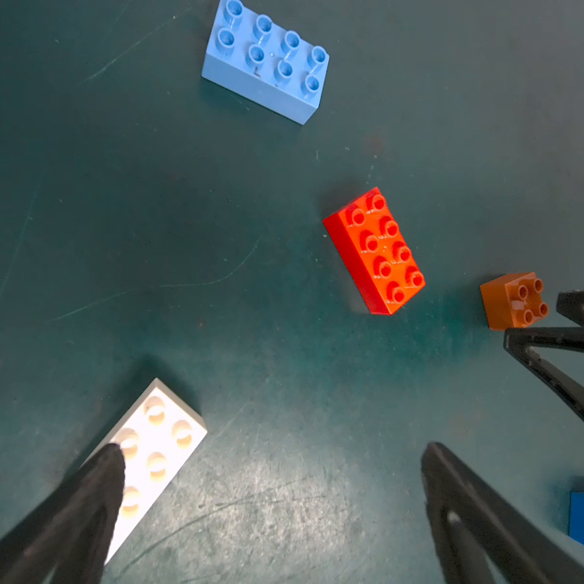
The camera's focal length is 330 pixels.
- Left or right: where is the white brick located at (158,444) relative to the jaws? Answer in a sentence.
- To reach the white brick located at (158,444), the hand has to go left.
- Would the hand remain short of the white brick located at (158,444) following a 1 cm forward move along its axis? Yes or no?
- yes
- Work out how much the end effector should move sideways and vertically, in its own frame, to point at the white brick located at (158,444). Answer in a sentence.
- The sideways and vertical offset from the gripper's axis to the white brick located at (158,444) is 4.9 cm left and 3.3 cm down.
